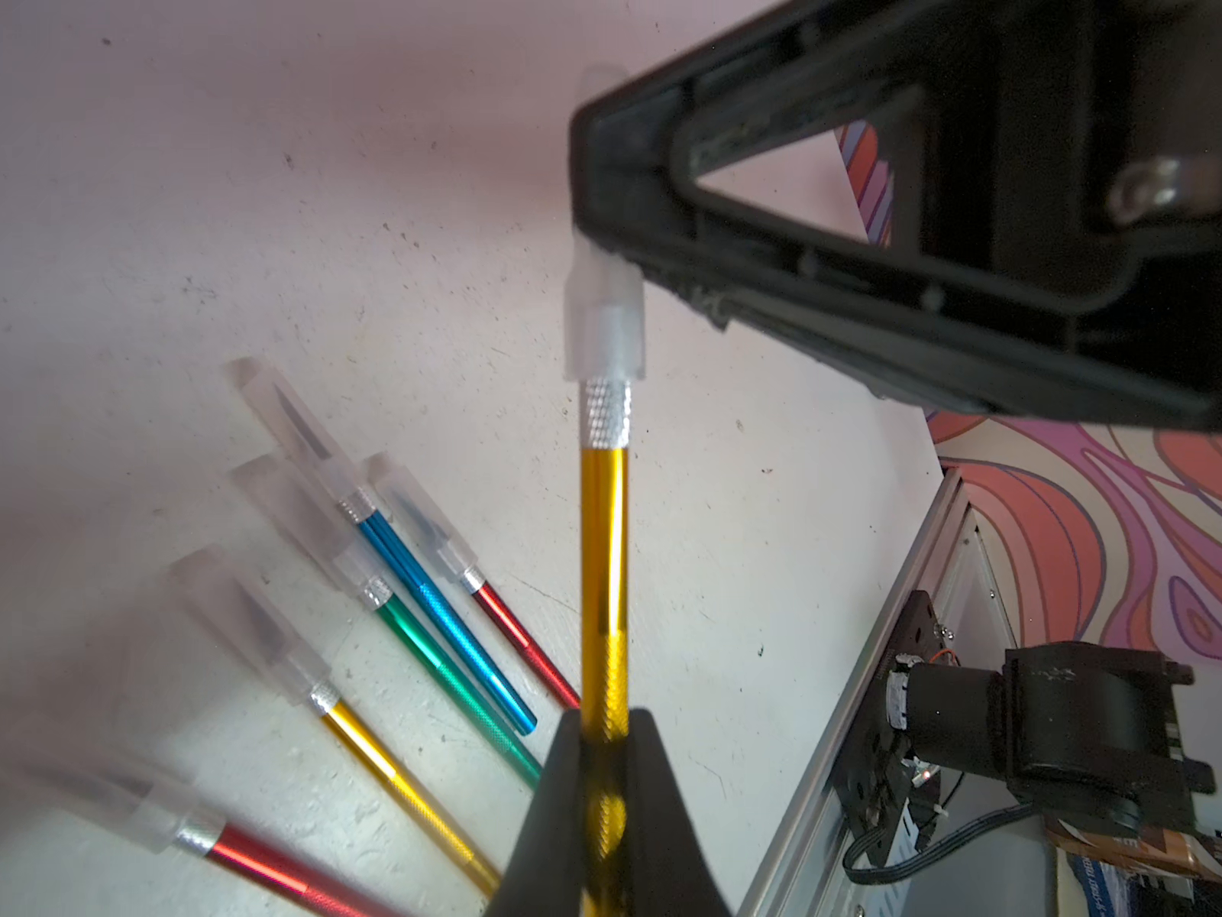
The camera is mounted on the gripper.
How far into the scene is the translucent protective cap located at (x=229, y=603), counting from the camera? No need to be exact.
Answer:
14 cm.
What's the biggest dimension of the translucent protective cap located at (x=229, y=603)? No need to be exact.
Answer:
5 cm.
